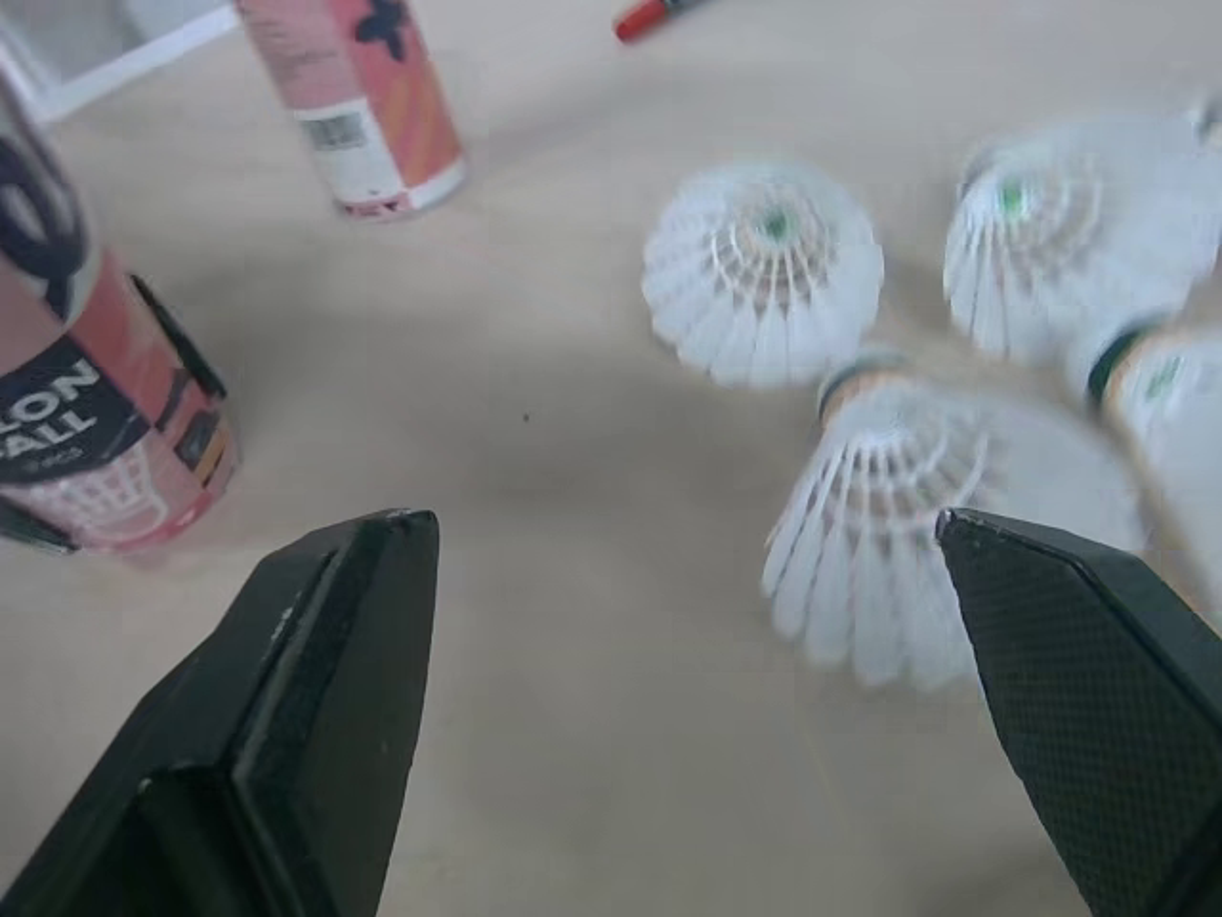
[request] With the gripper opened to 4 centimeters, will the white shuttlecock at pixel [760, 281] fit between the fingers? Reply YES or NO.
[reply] NO
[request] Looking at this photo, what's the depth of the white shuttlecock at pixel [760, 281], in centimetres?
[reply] 21.7
